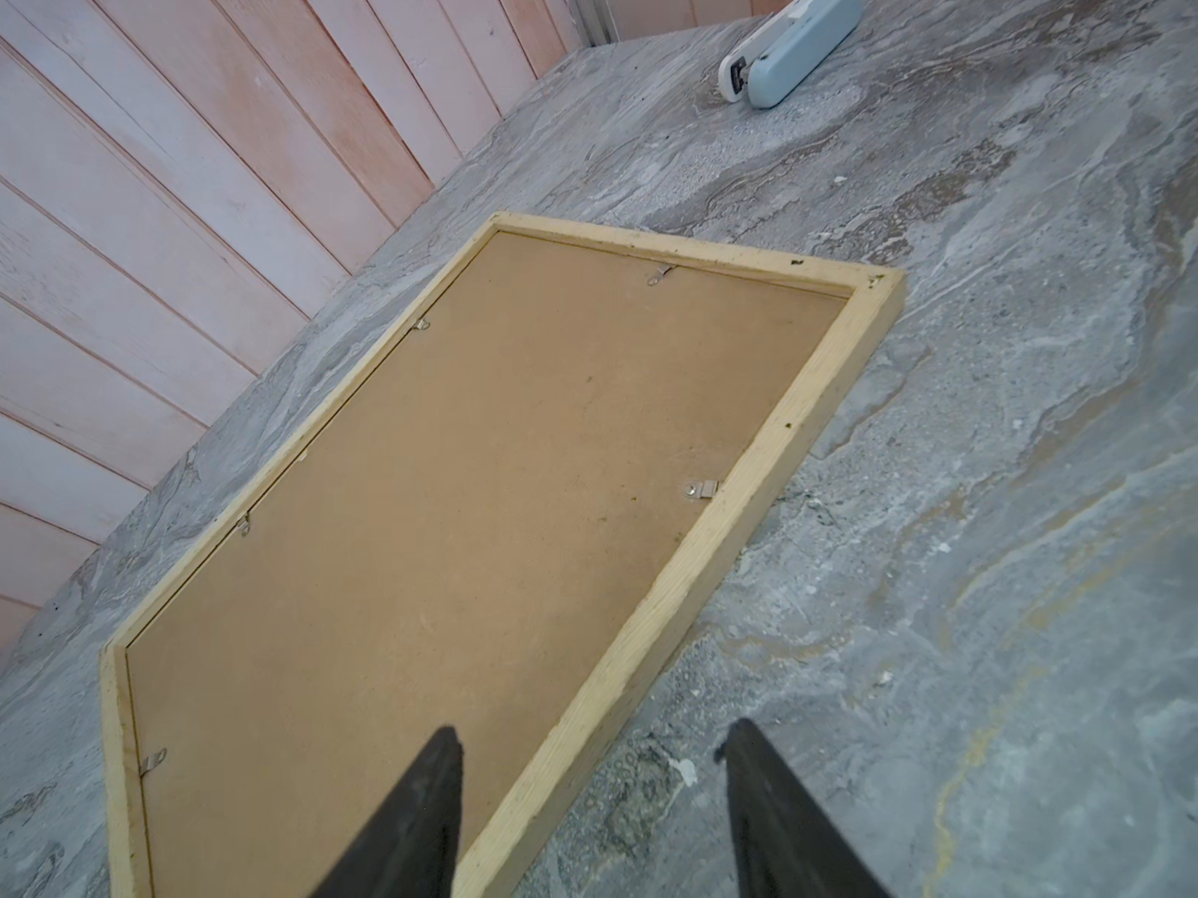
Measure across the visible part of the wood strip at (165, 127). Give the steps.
Actual span ≈ 6.3 cm
Opposite edges: (136, 160), (188, 104)
Apparent span = √((188 − 136)² + (160 − 104)²) = 76 px
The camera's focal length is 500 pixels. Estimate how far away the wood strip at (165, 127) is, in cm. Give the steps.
Depth = focal length × actual span / apparent span = 500 × 6.3 / 76 = 41.4 cm
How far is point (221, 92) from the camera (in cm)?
44.9
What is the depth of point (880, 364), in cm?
22.8
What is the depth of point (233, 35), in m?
0.441
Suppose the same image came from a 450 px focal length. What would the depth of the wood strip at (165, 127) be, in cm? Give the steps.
Depth = focal length × actual span / apparent span = 450 × 6.3 / 76 = 37.3 cm
